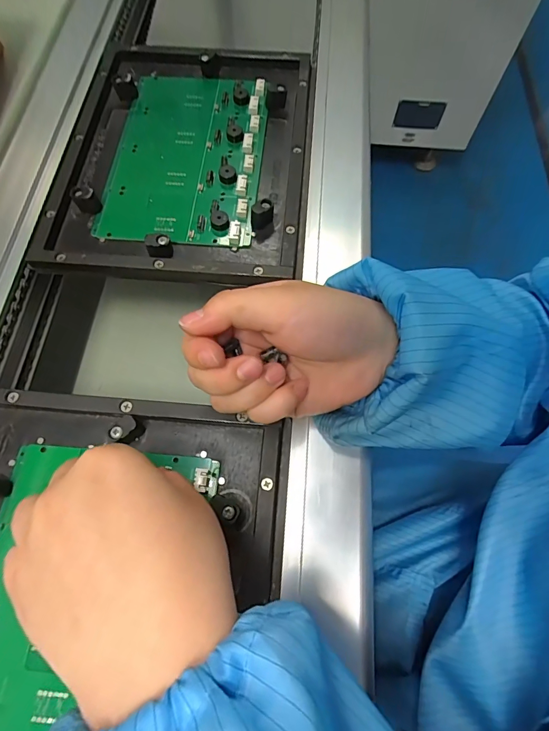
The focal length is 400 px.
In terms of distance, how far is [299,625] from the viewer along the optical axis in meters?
0.122

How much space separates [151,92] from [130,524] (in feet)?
1.266

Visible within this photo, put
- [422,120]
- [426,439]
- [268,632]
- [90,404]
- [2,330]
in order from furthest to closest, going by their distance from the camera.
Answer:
[422,120] > [2,330] > [90,404] > [426,439] > [268,632]

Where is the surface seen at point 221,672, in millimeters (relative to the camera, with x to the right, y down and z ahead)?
(-14, 83, 107)

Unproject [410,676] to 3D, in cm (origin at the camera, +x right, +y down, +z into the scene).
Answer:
(12.0, 27.5, 35.0)

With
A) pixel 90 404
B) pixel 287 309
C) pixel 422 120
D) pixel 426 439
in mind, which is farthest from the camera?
pixel 422 120

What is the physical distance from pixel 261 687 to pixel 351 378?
13.4 centimetres

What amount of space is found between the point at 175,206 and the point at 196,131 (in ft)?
0.284

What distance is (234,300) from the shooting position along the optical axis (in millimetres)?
181

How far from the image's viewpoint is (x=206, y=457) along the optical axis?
0.232 metres

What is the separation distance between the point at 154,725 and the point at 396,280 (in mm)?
181

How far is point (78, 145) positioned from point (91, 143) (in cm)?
1.2

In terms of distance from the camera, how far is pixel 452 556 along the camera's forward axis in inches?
13.27

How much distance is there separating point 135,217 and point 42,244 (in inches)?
2.70

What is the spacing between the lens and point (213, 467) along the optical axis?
23.0cm

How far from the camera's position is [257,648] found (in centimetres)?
11.0

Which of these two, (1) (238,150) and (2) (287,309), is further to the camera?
(1) (238,150)

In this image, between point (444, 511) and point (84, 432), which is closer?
point (84, 432)

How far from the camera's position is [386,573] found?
0.358 meters

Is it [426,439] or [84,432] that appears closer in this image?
[426,439]

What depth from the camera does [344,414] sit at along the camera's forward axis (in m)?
0.218

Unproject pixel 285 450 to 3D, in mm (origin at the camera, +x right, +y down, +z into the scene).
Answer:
(7, 51, 235)

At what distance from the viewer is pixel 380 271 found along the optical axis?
19.6cm
